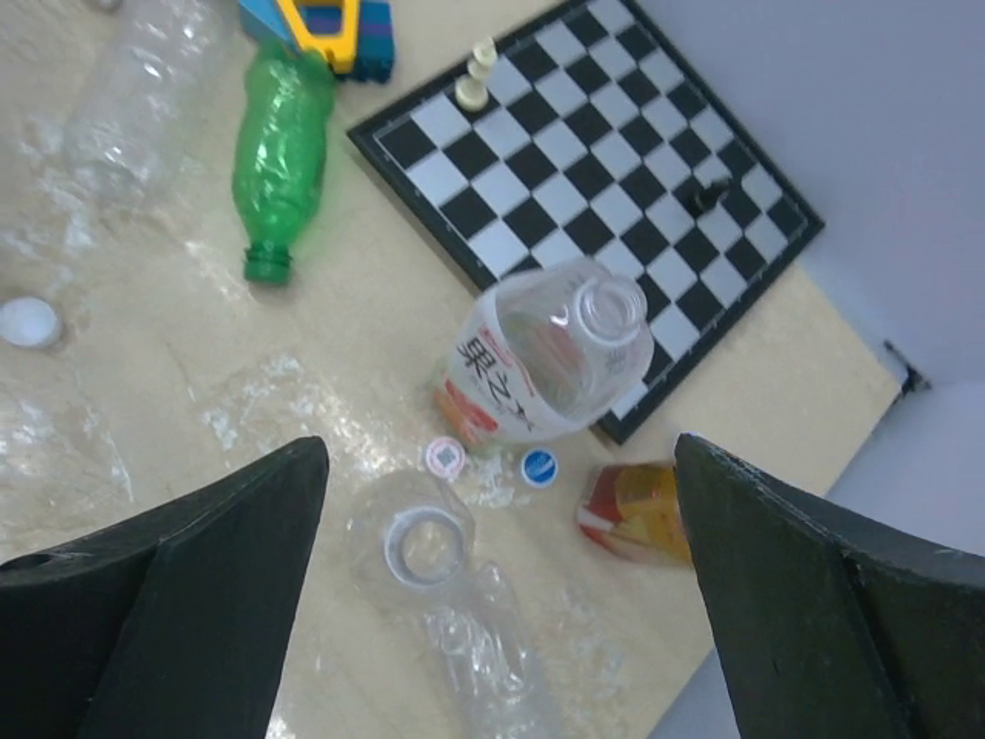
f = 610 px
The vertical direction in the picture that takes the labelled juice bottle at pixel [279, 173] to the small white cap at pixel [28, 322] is down.
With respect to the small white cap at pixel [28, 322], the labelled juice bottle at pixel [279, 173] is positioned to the right in the frame.
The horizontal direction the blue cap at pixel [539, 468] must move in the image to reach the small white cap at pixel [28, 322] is left.
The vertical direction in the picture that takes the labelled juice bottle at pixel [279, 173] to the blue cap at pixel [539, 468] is down.
